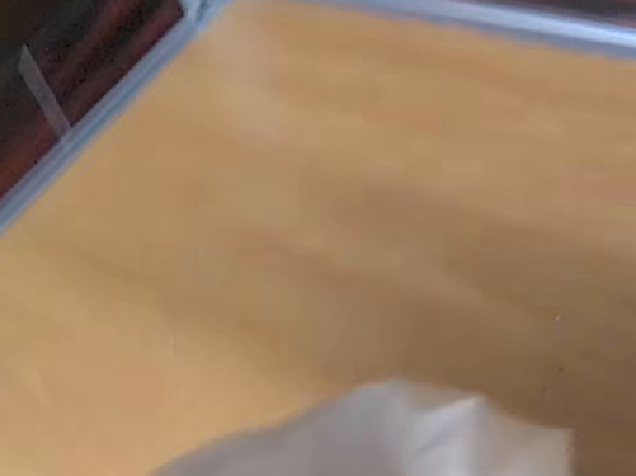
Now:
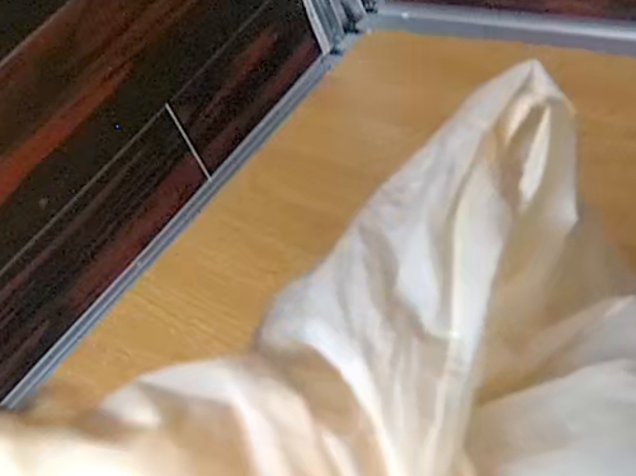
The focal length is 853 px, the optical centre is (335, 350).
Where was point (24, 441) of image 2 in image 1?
moved
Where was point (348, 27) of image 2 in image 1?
out of view
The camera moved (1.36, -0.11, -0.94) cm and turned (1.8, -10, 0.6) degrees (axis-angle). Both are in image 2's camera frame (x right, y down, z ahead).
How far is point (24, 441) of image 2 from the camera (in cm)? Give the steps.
In image 1: it moved, so can't triangulate
Depth by eye ≈ 9.3 cm
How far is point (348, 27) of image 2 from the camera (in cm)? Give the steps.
In image 1: out of view, so can't triangulate
Depth by eye ≈ 80.8 cm
